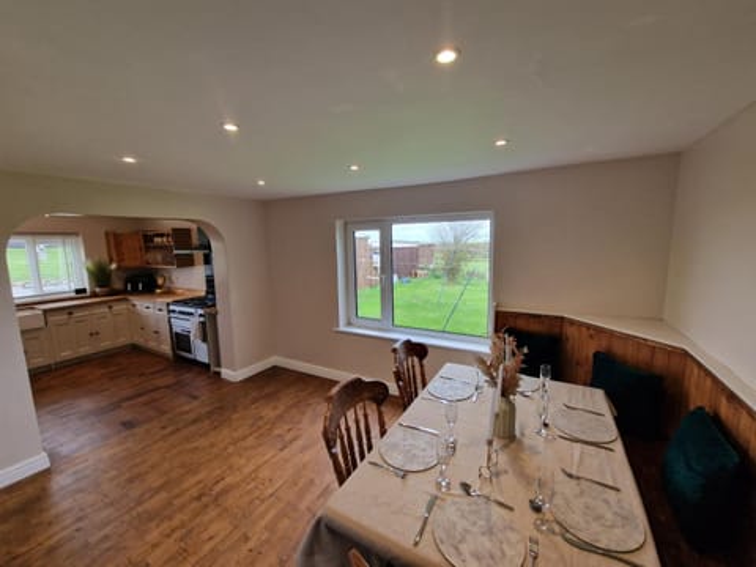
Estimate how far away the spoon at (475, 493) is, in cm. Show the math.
Opposite edges: (459, 483), (512, 511)
True size across the line of sight ≈ 22.4 cm
Size in the image = √((512 − 459)² + (511 − 483)²) = 60 px
Focal length ≈ 320 px
Distance = focal length × true size / size in the image = 320 × 22.4 / 60 = 119.5 cm
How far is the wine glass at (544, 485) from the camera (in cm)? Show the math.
Opposite edges: (541, 436), (543, 533)
True size across the line of sight ≈ 34.1 cm
Size in the image = √((543 − 541)² + (533 − 436)²) = 97 px
Distance = focal length × true size / size in the image = 320 × 34.1 / 97 = 112.5 cm
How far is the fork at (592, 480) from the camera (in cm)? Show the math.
Opposite edges: (561, 471), (620, 491)
True size across the line of sight ≈ 24.5 cm
Size in the image = √((620 − 561)² + (491 − 471)²) = 62 px
Distance = focal length × true size / size in the image = 320 × 24.5 / 62 = 126.5 cm
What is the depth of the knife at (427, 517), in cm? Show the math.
Opposite edges: (435, 493), (413, 546)
True size across the line of sight ≈ 19.5 cm
Size in the image = √((435 − 413)² + (546 − 493)²) = 57 px
Distance = focal length × true size / size in the image = 320 × 19.5 / 57 = 109.5 cm
